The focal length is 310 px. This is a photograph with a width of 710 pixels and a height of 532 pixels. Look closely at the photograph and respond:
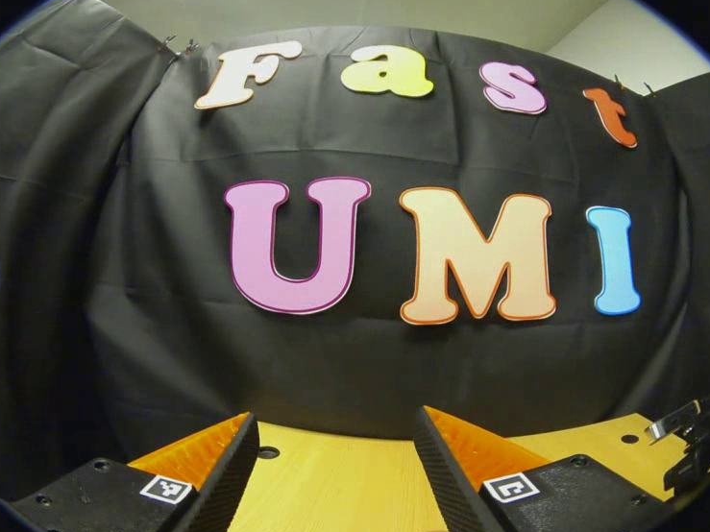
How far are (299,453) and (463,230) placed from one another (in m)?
0.626

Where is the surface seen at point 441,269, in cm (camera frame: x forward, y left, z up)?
(56.7, -16.4, -0.6)

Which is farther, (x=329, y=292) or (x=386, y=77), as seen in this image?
(x=386, y=77)

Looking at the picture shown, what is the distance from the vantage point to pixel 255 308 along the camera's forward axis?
0.607m

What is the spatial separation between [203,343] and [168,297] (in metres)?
0.152

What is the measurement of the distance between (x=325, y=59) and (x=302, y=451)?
1.237 meters

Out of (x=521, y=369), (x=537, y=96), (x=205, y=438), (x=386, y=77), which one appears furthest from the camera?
(x=386, y=77)

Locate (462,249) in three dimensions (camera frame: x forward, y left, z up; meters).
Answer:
(0.564, -0.206, 0.038)

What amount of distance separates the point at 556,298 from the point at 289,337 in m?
0.565

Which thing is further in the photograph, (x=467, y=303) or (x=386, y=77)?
(x=386, y=77)

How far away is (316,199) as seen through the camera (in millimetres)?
597

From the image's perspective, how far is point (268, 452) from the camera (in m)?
0.523

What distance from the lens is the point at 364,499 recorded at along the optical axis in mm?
392

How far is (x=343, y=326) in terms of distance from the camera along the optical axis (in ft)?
1.928

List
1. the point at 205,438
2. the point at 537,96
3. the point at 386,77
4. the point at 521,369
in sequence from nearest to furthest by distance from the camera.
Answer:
the point at 205,438 → the point at 521,369 → the point at 537,96 → the point at 386,77

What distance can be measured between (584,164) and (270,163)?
2.431ft

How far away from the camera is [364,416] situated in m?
0.583

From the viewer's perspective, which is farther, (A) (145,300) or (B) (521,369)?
(A) (145,300)

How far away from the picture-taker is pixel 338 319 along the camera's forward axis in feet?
1.931

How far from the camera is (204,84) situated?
797 millimetres

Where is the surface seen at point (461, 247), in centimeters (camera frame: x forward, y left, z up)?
(56.4, -20.5, 4.2)

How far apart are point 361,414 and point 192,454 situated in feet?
1.899

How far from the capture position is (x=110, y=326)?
58.8 centimetres
